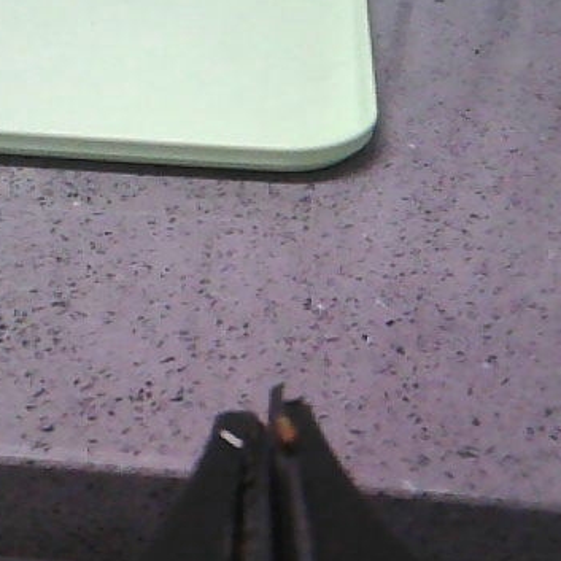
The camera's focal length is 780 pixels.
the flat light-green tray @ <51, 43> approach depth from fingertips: 0.28 meters
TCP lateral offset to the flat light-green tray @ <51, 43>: 0.10 meters left
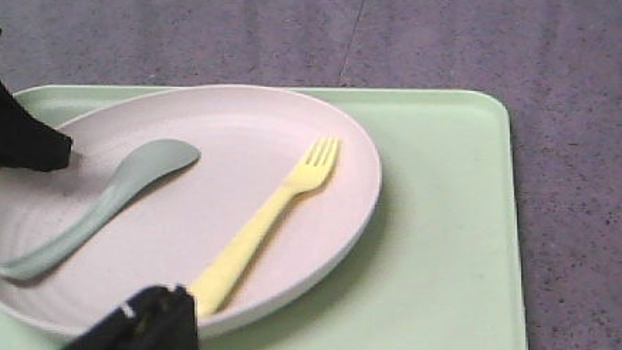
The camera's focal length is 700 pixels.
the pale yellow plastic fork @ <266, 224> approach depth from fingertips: 0.27 meters
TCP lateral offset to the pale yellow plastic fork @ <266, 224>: 0.08 meters left
